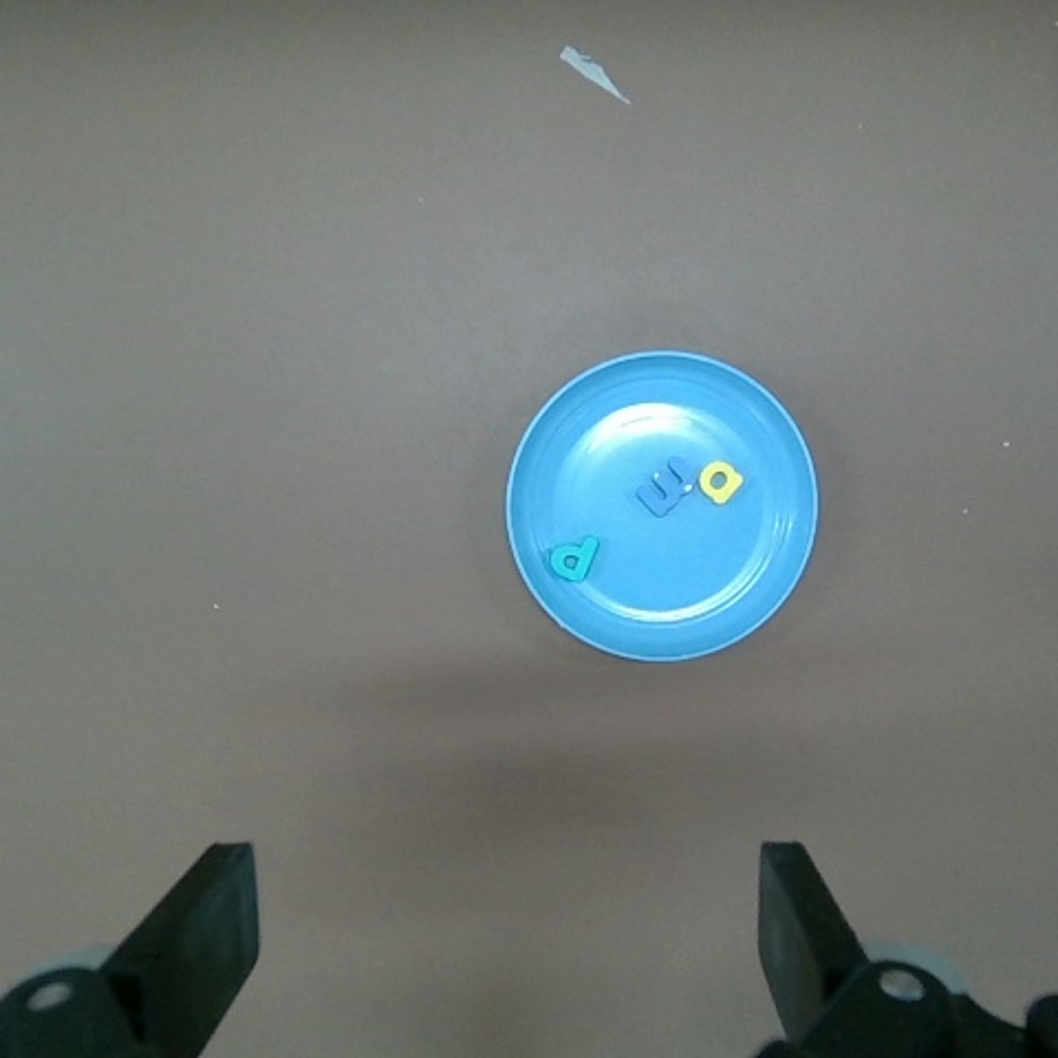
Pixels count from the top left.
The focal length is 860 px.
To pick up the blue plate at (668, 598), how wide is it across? About 19.7 centimetres.
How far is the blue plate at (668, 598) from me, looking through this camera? About 56.4 centimetres.
